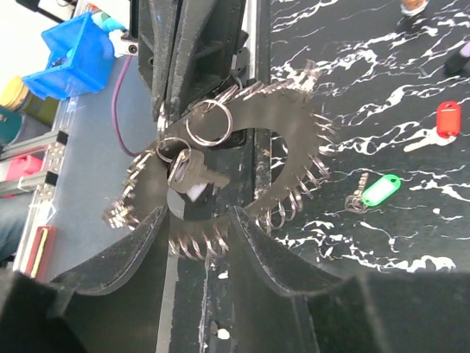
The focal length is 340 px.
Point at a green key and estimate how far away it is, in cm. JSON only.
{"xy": [388, 184], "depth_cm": 40.6}
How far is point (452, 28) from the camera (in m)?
0.44
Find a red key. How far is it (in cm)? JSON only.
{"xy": [447, 125], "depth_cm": 39.3}
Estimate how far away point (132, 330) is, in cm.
7.4
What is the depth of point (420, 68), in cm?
44.0
